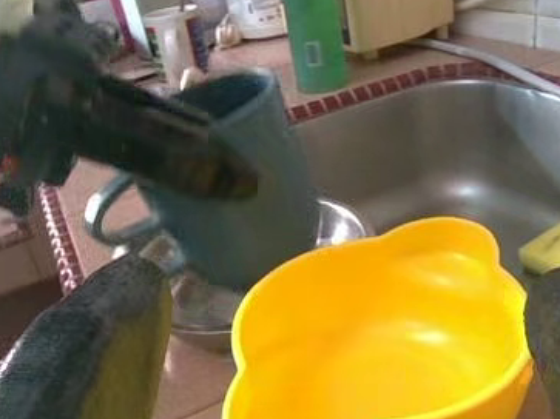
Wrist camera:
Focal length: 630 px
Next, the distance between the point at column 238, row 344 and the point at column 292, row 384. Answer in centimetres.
~3.3 centimetres
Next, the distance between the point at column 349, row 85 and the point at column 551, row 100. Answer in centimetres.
~22.2 centimetres
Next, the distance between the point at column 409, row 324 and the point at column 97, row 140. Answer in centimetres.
~15.7 centimetres
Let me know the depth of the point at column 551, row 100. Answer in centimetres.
Roughly 61.0 centimetres.
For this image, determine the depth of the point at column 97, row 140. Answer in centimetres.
It's roughly 27.3 centimetres from the lens.
